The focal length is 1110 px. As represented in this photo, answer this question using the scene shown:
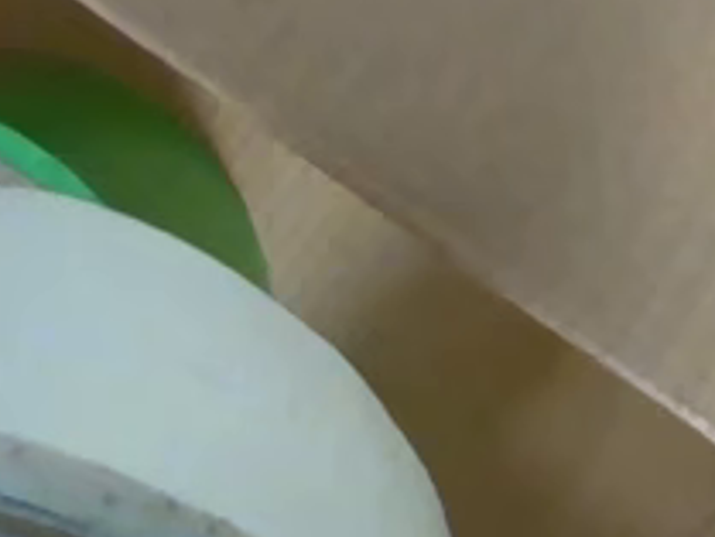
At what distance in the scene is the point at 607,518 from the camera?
199mm

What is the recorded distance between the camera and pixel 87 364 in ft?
0.237

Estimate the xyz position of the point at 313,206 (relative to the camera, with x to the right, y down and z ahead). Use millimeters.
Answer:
(-7, -11, 189)

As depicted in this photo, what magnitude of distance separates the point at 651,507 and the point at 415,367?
50 millimetres

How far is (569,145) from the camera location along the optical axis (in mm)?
90

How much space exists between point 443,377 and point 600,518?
0.039 m

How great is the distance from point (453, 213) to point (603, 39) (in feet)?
0.065

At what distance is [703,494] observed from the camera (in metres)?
0.196

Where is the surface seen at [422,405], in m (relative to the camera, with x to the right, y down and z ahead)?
(0.012, 0.024, 0.197)

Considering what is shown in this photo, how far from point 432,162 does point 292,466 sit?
0.027 m

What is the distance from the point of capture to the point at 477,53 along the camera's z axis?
90 millimetres

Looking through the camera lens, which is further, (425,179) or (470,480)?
(470,480)

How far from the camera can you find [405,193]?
8.8cm

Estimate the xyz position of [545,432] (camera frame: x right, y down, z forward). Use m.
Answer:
(0.034, 0.029, 0.196)

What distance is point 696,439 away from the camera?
193 mm

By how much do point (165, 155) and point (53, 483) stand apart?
0.388 feet

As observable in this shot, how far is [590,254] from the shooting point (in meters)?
0.090

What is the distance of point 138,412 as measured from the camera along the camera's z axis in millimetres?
71
